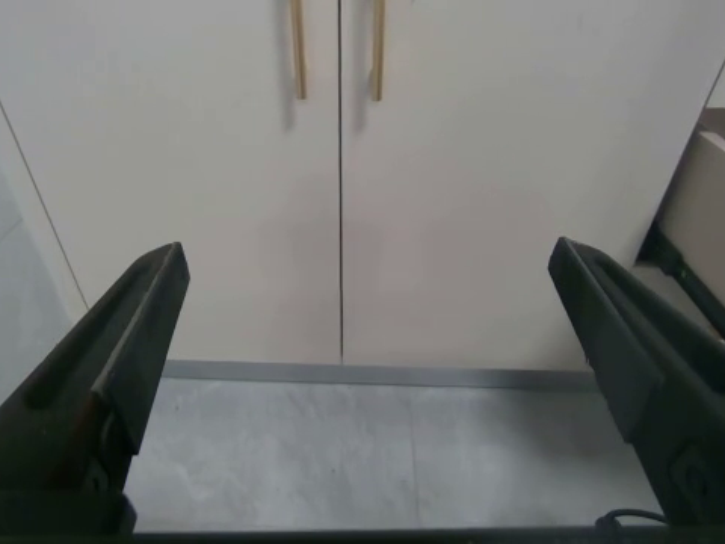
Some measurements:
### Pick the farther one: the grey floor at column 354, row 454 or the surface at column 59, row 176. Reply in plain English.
Between the grey floor at column 354, row 454 and the surface at column 59, row 176, the more distant from the lens is the grey floor at column 354, row 454.

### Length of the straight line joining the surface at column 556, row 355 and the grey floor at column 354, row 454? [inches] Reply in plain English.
Measured in 3D, the distance from the surface at column 556, row 355 to the grey floor at column 354, row 454 is 15.3 inches.

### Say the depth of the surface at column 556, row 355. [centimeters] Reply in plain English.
Looking through the camera, the surface at column 556, row 355 is about 84.9 centimeters away.

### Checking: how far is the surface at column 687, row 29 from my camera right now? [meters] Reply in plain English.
The z-distance from the camera to the surface at column 687, row 29 is 0.524 meters.

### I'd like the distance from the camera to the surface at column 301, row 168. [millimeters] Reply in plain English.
Measured from the camera, the surface at column 301, row 168 is 617 millimeters away.

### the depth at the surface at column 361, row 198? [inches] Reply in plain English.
The surface at column 361, row 198 is at a depth of 25.5 inches.

